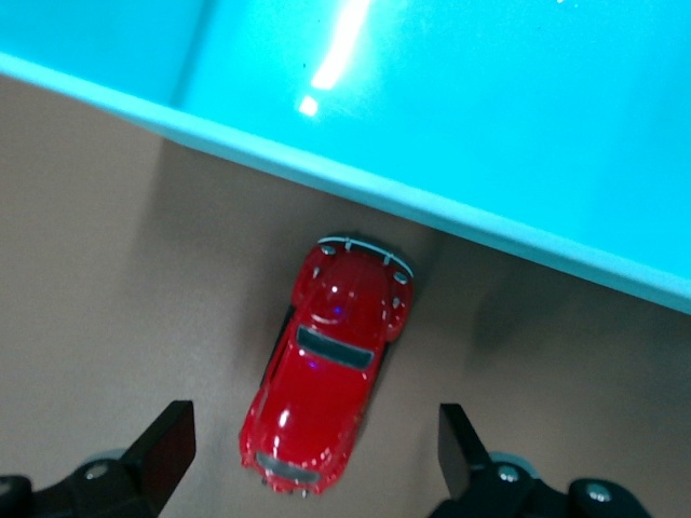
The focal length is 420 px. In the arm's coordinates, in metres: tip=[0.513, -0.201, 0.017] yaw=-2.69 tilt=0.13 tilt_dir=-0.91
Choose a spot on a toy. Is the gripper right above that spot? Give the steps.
Toy: at (329, 394)
Going straight down, the gripper lands at: (320, 412)
Error right in the picture ≈ 0.004 m
Error up in the picture ≈ 0.009 m
Picture right, in the arm's axes = (cos(yaw), sin(yaw)) = (cos(-2.69), sin(-2.69)) = (-0.900, -0.436)
Picture up, in the arm's axes = (-sin(yaw), cos(yaw)) = (0.436, -0.900)
Move = error right × picture right + error up × picture up = 0.004 × (-0.900, -0.436) + 0.009 × (0.436, -0.900) = (0.000, -0.010) m
Target = tip + move = (0.513, -0.201) + (0.000, -0.010) = (0.513, -0.211) m
Length of the move = √(0.000² + (-0.010)²) = 0.010 m
Lined up (within 0.02 m)? 0.010 < 0.02, so yes
